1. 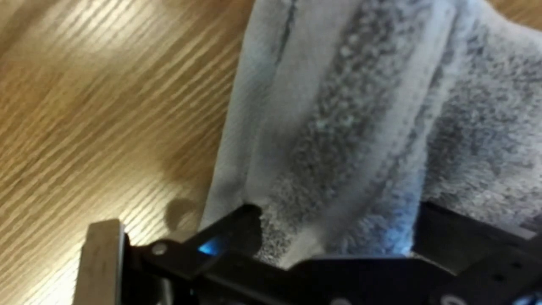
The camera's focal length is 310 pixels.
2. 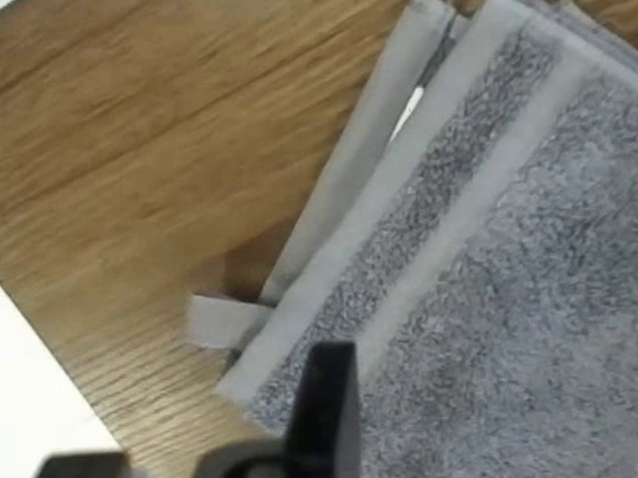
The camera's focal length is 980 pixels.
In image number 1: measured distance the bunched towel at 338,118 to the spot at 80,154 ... 10.9 centimetres.
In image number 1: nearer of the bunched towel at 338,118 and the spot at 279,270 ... The spot at 279,270.
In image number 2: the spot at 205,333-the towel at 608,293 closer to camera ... The towel at 608,293.
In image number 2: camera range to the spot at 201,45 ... 33.2 centimetres.
